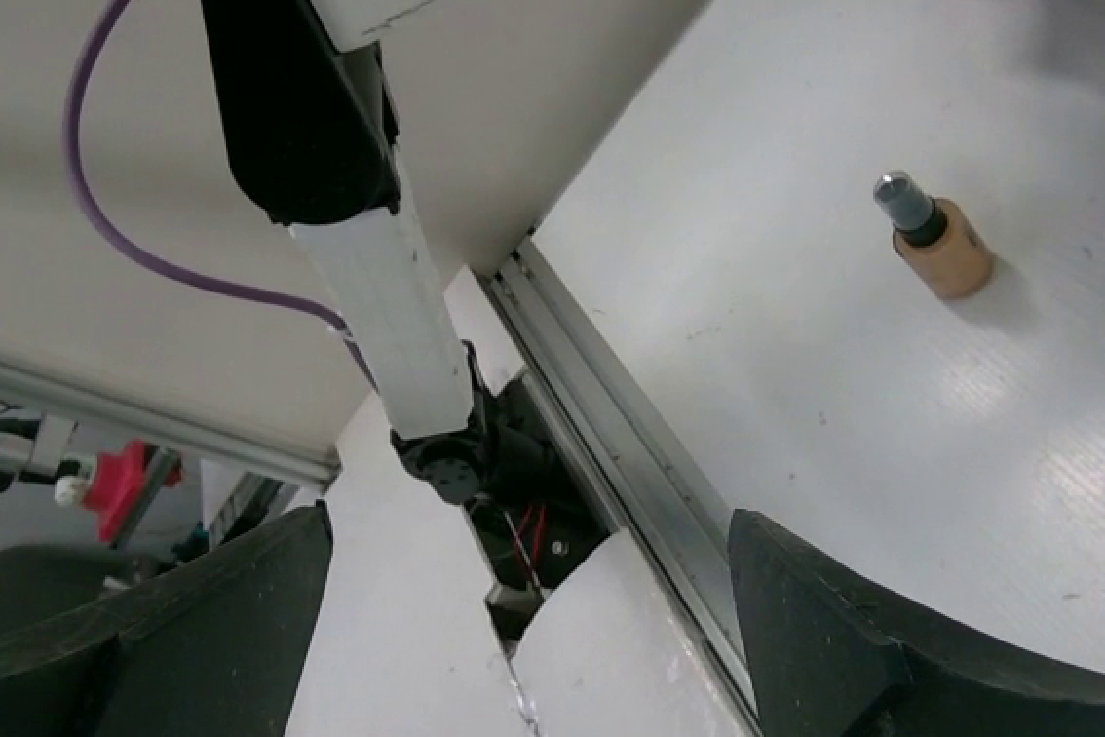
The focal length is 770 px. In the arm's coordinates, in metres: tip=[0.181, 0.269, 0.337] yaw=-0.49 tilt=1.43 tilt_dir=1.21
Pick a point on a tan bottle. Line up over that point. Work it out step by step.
Tan bottle: at (938, 242)
Going straight down, the gripper lands at: (1026, 712)
Offset right in the image ≈ 0.035 m (as if seen from straight overhead; perspective puts the point's pixel left of the landing spot)
Offset up in the image ≈ 0.221 m
Image right, in the arm's axes = (cos(yaw), sin(yaw)) = (cos(-0.49), sin(-0.49)) = (0.882, -0.471)
Image up, in the arm's axes = (-sin(yaw), cos(yaw)) = (0.471, 0.882)
Move = offset right · image right + offset up · image up = 0.035 · (0.882, -0.471) + 0.221 · (0.471, 0.882) = (0.135, 0.178) m
Target = tip + move = (0.181, 0.269) + (0.135, 0.178) = (0.316, 0.447) m
Distance to move = √(0.135² + 0.178²) = 0.223 m
Lined up already (within 0.02 m)? 0.223 ≥ 0.02, so no
